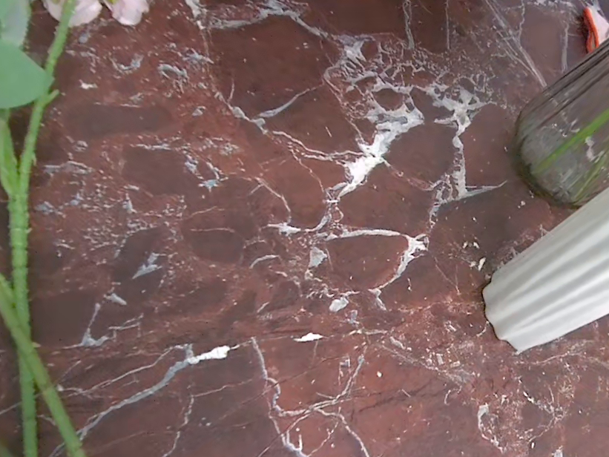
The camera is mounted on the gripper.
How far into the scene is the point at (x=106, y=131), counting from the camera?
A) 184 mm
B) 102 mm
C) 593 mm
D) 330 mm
D
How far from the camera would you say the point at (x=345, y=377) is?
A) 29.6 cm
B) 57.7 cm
A
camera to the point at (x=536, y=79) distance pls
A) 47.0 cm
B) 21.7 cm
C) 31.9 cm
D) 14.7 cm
A
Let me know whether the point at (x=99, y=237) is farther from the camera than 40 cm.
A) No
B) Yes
A
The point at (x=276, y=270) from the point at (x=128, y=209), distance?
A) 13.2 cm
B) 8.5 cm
B
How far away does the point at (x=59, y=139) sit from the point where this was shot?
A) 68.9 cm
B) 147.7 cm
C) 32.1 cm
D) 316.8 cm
C
